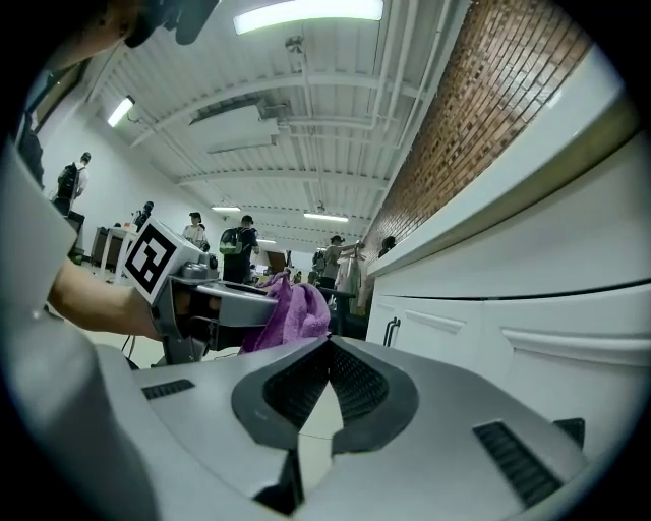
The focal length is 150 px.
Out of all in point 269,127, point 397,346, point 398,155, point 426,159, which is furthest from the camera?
point 398,155

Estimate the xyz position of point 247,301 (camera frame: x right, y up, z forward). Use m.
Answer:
(-0.082, -0.039, 0.139)

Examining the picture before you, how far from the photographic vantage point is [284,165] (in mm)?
2791

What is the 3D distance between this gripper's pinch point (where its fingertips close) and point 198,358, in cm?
14.7

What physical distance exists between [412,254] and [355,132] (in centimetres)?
243.7

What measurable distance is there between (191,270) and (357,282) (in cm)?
248.0

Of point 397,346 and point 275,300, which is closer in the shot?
point 275,300

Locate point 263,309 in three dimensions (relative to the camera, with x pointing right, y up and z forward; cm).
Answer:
(-6.9, -5.0, 15.0)

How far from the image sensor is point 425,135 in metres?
1.124

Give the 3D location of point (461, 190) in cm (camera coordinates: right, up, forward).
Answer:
(78.9, 43.0, 71.1)

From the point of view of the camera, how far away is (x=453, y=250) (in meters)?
0.227

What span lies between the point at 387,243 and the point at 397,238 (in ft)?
2.618

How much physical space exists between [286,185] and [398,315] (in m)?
3.798

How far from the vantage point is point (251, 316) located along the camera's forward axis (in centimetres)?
14.2

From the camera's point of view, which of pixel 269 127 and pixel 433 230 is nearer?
pixel 433 230

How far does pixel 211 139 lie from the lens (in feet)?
5.791

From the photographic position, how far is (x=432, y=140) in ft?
3.297

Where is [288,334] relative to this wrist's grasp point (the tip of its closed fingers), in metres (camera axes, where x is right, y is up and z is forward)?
(-0.038, -0.024, 0.046)

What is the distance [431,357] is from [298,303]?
0.267m

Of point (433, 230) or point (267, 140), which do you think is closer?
point (433, 230)

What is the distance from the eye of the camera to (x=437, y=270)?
10.54 inches

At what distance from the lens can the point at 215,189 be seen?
3.631m

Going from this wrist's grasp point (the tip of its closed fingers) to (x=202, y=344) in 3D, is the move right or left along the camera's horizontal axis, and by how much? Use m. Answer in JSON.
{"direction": "left", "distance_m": 0.131}

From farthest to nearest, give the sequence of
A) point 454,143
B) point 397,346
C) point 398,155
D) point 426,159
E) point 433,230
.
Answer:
point 398,155
point 426,159
point 454,143
point 397,346
point 433,230

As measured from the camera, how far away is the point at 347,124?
1.561 meters

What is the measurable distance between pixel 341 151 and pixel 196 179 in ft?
12.645

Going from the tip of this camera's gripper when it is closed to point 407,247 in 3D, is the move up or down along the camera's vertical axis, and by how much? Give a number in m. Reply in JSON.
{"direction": "up", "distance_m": 0.087}
